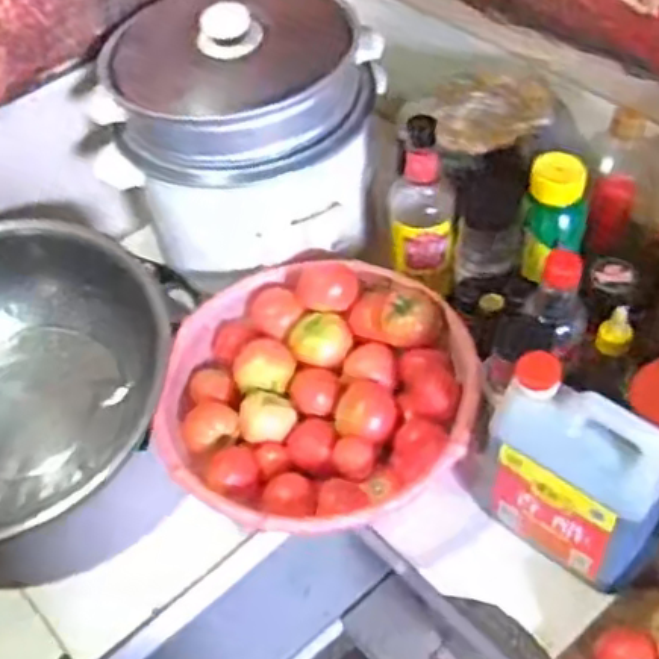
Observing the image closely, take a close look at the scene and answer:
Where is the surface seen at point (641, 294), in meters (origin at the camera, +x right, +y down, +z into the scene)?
(0.338, -0.038, 0.942)

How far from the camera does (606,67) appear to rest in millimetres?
994

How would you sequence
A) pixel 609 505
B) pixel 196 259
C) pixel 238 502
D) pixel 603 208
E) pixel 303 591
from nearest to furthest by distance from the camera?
pixel 609 505
pixel 238 502
pixel 603 208
pixel 196 259
pixel 303 591

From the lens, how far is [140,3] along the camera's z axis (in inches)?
41.03

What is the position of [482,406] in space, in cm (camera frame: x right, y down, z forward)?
(15.4, 7.8, 87.3)

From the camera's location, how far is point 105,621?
84.5cm

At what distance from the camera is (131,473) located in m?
0.959

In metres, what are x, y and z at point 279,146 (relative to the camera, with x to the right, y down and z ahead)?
(-0.056, -0.204, 0.988)

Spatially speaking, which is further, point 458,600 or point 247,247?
point 247,247

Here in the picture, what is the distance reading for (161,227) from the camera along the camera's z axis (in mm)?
1036

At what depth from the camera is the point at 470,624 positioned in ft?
2.857

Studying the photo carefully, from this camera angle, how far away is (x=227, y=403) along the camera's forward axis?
0.932 metres

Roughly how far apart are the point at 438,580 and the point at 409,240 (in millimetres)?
367

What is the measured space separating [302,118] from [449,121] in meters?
0.172

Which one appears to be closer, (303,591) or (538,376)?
(538,376)

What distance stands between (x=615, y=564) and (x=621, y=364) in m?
0.208

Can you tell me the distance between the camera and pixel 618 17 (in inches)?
36.47

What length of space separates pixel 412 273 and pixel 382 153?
179 millimetres

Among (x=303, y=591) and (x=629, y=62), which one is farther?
(x=303, y=591)

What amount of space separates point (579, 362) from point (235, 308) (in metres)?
0.382

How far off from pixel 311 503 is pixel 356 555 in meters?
0.459

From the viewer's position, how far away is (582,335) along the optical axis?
2.993 feet

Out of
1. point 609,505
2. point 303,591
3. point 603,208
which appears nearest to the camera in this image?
point 609,505
